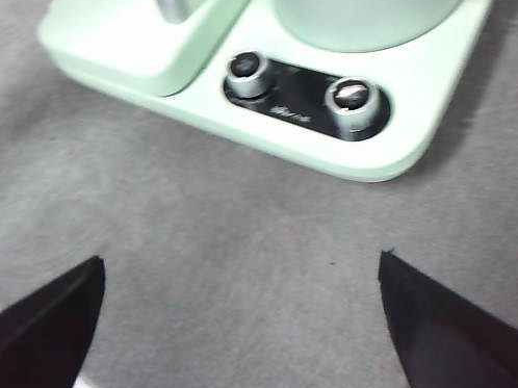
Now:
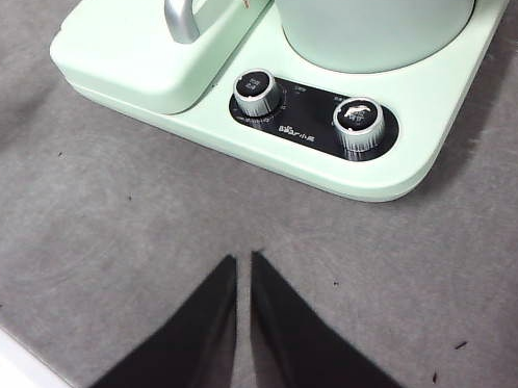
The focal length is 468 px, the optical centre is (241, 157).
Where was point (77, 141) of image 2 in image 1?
[69, 126]
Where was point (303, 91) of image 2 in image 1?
[295, 71]
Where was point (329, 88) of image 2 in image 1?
[321, 69]
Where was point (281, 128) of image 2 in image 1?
[274, 109]
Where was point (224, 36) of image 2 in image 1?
[215, 17]
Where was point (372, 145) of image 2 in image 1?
[367, 124]
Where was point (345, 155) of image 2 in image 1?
[340, 135]
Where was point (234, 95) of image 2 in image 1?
[226, 76]
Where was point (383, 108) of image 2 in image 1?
[377, 88]
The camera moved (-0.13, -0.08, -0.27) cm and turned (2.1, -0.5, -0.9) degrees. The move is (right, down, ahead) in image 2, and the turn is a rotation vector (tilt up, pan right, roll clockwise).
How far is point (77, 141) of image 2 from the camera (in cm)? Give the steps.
Same point in image 1: (69, 126)
Lens distortion: small
Without the rotation = (69, 126) rotated by (-2.1, 0.5, 0.9) degrees = (74, 141)
Parallax in x = 74 - 77 = -3 px, too small to triangulate
Depth ≈ 48.6 cm
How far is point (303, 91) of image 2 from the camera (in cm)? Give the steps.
Same point in image 1: (295, 71)
Lens distortion: small
Without the rotation = (295, 71) rotated by (-2.1, 0.5, 0.9) degrees = (300, 89)
Parallax in x = 300 - 303 = -3 px, too small to triangulate
Depth ≈ 36.4 cm
